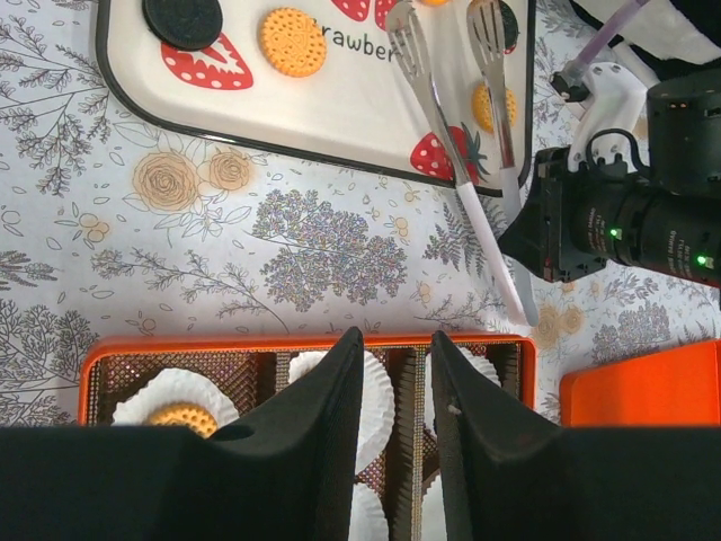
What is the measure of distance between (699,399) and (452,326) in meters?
0.43

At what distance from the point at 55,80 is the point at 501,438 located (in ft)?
1.10

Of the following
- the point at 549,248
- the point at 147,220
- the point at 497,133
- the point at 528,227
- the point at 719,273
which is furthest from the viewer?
the point at 497,133

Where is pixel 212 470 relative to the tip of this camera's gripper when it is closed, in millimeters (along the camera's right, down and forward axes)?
(-24, -4, -108)

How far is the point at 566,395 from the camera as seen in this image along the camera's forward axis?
479mm

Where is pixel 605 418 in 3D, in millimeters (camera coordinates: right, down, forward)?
(272, 164, 510)

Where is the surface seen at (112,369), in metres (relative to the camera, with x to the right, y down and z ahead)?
(-0.147, 0.059, 0.302)

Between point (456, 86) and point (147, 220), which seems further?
point (456, 86)

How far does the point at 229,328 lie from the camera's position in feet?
1.12

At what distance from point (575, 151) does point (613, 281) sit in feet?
0.86

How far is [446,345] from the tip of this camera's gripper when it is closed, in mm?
26

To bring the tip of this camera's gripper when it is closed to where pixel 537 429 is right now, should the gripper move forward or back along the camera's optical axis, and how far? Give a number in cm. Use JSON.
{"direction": "back", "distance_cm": 7.7}

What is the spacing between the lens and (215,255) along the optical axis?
0.34m

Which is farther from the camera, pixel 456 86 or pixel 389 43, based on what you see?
pixel 456 86

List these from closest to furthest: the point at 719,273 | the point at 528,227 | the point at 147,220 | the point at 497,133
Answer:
the point at 719,273
the point at 147,220
the point at 528,227
the point at 497,133

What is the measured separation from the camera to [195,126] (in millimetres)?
332

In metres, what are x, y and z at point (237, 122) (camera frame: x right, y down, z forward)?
(-0.084, -0.102, 0.344)

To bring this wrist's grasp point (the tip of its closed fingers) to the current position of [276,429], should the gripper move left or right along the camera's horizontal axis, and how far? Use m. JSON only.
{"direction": "left", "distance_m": 0.025}

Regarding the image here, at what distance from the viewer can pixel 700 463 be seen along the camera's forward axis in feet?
0.10

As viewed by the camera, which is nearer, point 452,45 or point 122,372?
point 122,372

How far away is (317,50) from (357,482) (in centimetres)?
32.5

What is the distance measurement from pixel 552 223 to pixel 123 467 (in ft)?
1.14

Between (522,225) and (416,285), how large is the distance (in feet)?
0.34

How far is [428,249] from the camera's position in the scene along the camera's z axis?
417mm

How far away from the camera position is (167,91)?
325 millimetres

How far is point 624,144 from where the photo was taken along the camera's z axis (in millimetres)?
333

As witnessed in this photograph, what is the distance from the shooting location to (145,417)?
30.5 centimetres
